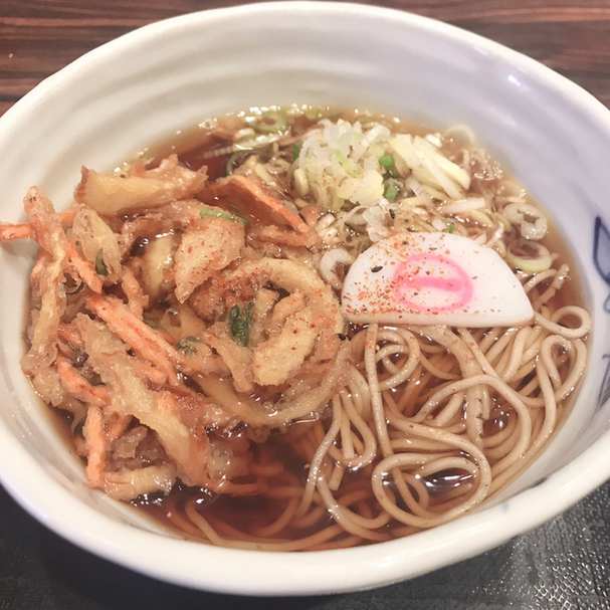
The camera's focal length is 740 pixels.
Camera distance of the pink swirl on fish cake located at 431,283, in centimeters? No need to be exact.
about 21cm
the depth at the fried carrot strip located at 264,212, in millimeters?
about 213mm
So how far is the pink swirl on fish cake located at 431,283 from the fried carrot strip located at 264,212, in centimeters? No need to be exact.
about 5cm
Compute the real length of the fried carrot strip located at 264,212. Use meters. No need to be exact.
about 0.03m
